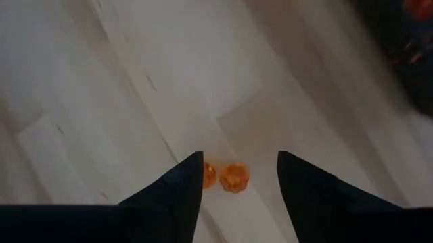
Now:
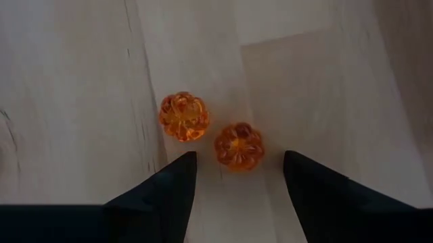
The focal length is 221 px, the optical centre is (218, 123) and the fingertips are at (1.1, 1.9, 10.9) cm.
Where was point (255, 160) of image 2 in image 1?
[245, 183]
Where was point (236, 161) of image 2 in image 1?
[235, 189]
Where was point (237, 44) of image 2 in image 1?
[213, 117]
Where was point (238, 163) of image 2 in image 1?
[236, 189]
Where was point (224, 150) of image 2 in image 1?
[225, 184]
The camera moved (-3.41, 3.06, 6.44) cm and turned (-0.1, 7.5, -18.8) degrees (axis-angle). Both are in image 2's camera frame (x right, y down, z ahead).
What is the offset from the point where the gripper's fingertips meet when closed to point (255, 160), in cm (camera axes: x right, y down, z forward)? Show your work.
Same point in image 1: (245, 183)
Lens distortion: small
Without the rotation = (245, 183) rotated by (0.1, -7.5, 18.8) degrees = (196, 183)
Shift in x = 196 - 255 = -59 px
Pixels from centre = 196 - 218 = -22 px
Depth = (focal length * move right - pixels from centre * move ahead) / shift = (221 * (-3.41) - (-22) * 6.44) / (-59) = (-753.61 - (-141.68)) / (-59) = -611.93 / (-59) = 10.4 cm
Right of the camera = (x - centre x) * depth / focal length = (255 - 218) * 10.4 / 221 = 1.7 cm
Down from the camera = (y - centre y) * depth / focal length = (160 - 123) * 10.4 / 221 = 1.7 cm
Offset = (right, down, depth) - fingertips = (1.7, 1.7, 10.4) - (1.1, 1.9, 10.9) = (0.6, -0.2, -0.5) cm
Between the fingers? yes
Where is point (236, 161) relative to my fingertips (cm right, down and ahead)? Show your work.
Same point in image 1: (235, 189)
Lens distortion: small
Without the rotation = (235, 189) rotated by (0.1, -7.5, 18.8) degrees = (184, 186)
Shift in x = 184 - 236 = -52 px
Pixels from centre = 184 - 218 = -34 px
Depth = (focal length * move right - pixels from centre * move ahead) / shift = (221 * (-3.41) - (-34) * 6.44) / (-52) = (-753.61 - (-218.96)) / (-52) = -534.65 / (-52) = 10.3 cm
Right of the camera = (x - centre x) * depth / focal length = (236 - 218) * 10.3 / 221 = 0.8 cm
Down from the camera = (y - centre y) * depth / focal length = (161 - 123) * 10.3 / 221 = 1.8 cm
Offset = (right, down, depth) - fingertips = (0.8, 1.8, 10.3) - (1.1, 1.9, 10.9) = (-0.3, -0.1, -0.6) cm
Between the fingers? yes
